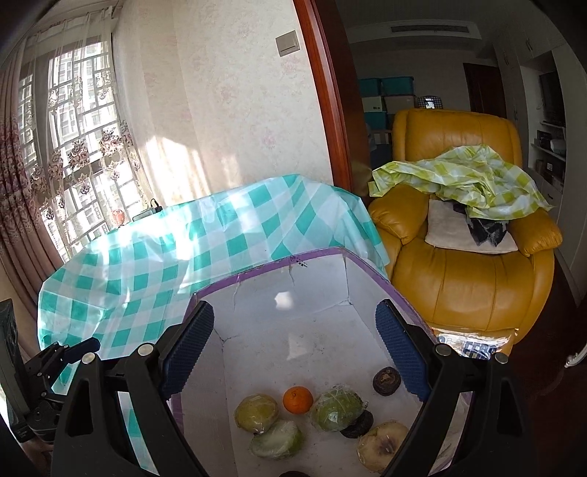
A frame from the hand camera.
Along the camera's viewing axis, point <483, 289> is 0.58 m out.
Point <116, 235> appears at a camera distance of 0.60 m.
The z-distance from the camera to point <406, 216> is 0.83 m.
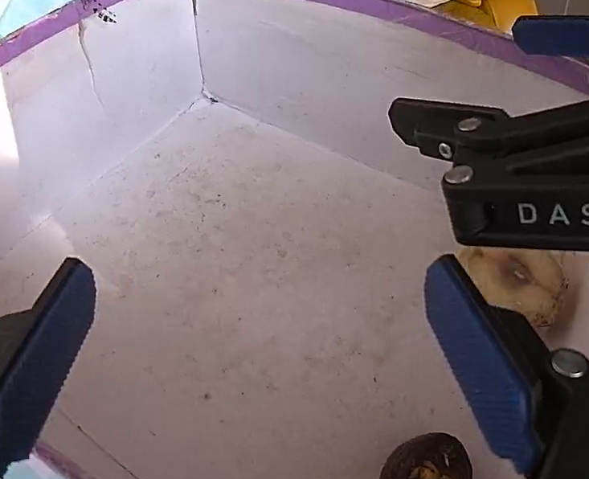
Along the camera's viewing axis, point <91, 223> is 0.29 m out.
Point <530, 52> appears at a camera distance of 0.20 m.
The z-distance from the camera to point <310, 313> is 0.26 m.
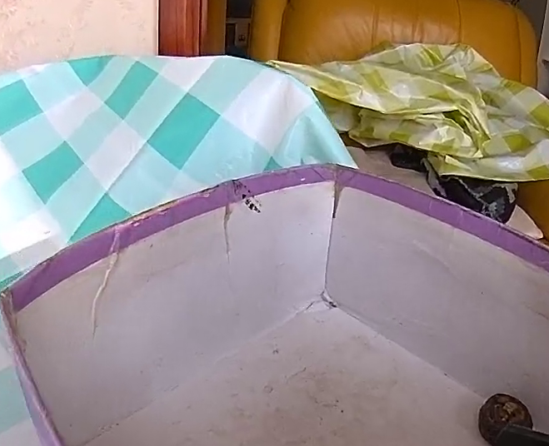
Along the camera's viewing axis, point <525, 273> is 0.28 m out.
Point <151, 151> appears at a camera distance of 0.44 m.
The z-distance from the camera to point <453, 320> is 0.33 m.
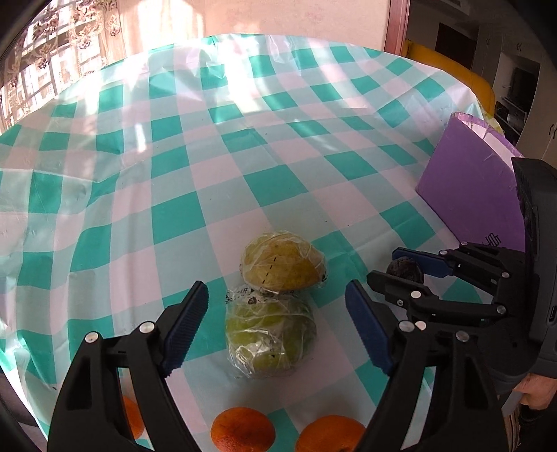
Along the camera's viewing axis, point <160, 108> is 0.32 m out.
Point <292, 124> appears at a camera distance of 0.33 m.
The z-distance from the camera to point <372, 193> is 0.24 m.
